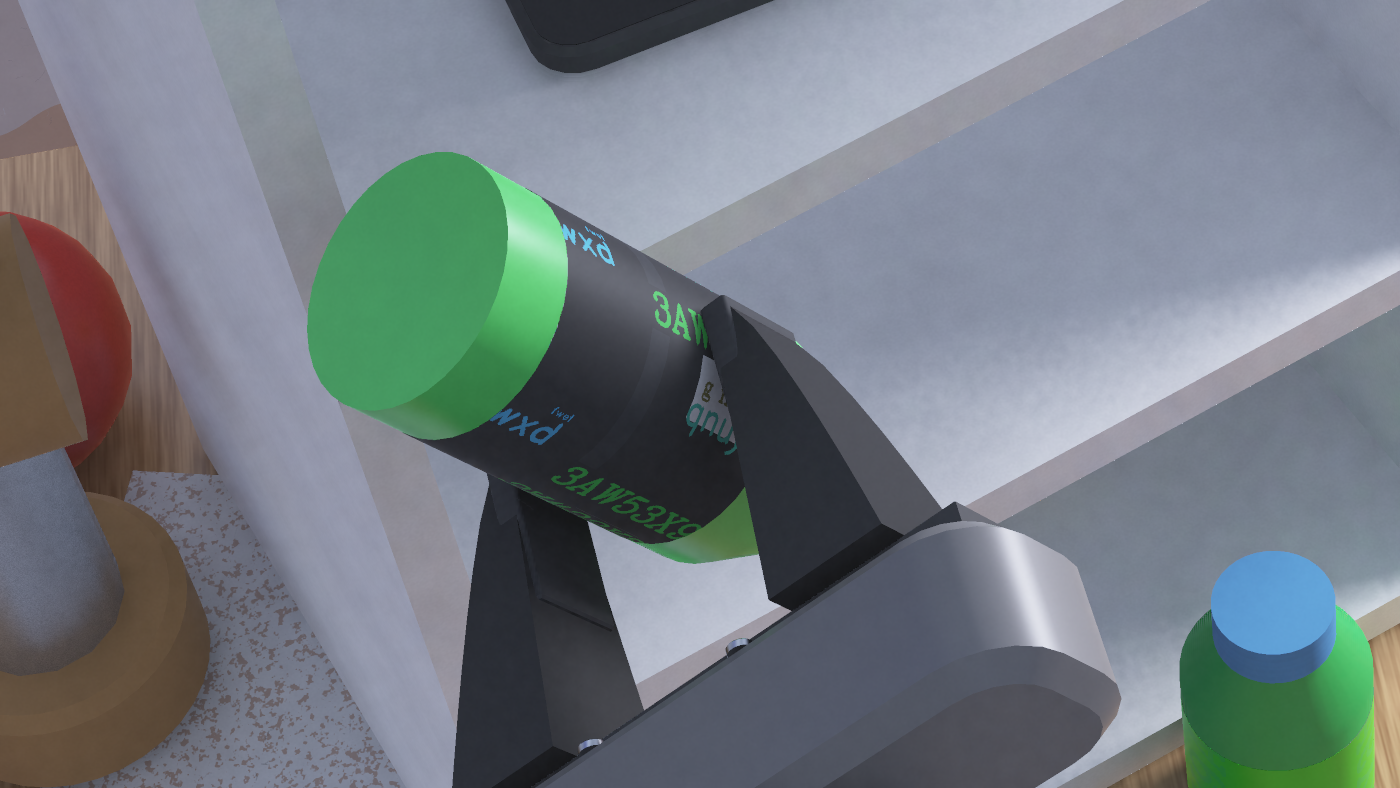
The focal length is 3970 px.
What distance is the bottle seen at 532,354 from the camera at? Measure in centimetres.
66.8
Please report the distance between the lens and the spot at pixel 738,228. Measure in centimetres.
80.5
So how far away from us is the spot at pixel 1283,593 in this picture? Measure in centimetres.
96.2
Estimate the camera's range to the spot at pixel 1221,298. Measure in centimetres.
94.4
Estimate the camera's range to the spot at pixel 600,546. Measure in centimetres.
92.6
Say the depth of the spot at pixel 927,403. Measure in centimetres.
93.7
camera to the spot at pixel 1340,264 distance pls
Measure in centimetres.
94.5
